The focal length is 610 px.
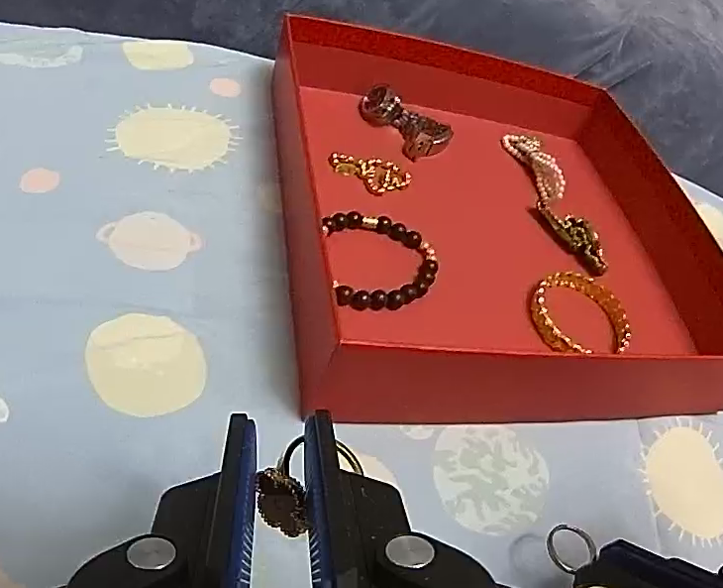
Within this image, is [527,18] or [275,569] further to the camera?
[527,18]

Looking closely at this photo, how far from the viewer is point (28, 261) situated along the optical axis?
224mm

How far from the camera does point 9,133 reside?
10.55 inches

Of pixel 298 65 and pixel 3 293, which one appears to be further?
pixel 298 65

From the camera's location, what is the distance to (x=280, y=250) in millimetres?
273

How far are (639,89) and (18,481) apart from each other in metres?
0.951

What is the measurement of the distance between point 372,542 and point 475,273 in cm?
23.2

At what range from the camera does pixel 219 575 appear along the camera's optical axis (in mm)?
77

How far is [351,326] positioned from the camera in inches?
10.08

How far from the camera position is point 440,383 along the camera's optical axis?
212 millimetres

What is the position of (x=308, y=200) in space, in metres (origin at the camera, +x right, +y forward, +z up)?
(-0.020, 0.231, 0.035)

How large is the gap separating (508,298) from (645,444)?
99 millimetres

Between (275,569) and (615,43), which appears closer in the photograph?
(275,569)

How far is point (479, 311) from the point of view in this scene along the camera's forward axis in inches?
11.30

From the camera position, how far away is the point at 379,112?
1.179 ft

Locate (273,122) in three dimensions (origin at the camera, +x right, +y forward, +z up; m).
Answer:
(-0.049, 0.339, 0.098)

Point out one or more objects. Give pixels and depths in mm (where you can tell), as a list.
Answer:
- red open box (530, 391): 228 mm
- dark bead bracelet (381, 262)
- amber bracelet (579, 311)

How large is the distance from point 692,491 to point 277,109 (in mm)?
291
